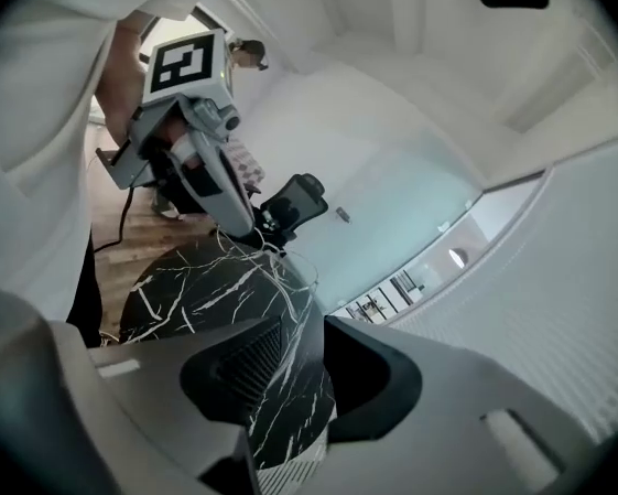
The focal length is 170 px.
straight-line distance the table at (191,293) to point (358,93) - 2.55 m
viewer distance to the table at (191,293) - 0.43 m
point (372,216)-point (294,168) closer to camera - point (372,216)
